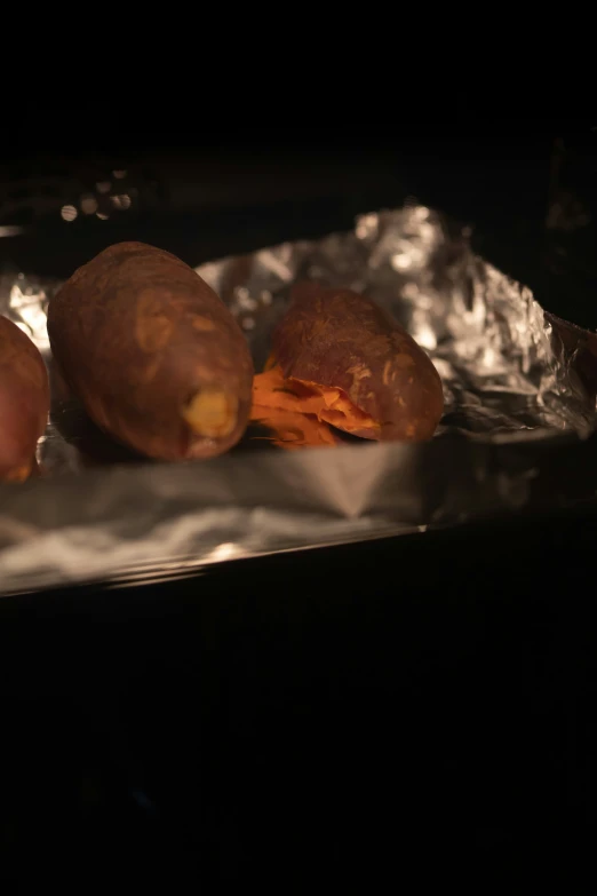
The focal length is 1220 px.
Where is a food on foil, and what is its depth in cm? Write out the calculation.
Pixel: (153, 353)
Endpoints: (82, 268), (229, 446)
Span in pixels = √((229 - 82)² + (446 - 268)²) = 231 px
True span ≈ 10.0 cm
Distance = focal length × true span / span in pixels = 1220 × 10.0 / 231 = 52.8 cm
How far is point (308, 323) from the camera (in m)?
0.63
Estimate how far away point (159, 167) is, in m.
0.67
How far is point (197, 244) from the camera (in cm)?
68.6
